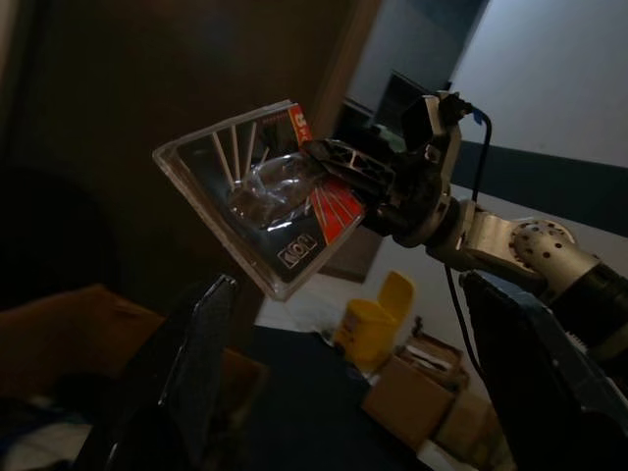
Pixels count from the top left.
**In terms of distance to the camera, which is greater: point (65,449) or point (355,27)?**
point (355,27)

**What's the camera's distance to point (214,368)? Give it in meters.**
0.089

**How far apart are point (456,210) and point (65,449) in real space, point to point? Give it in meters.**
0.510

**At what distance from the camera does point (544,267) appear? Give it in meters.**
0.288

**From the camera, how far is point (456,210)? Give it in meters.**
0.310

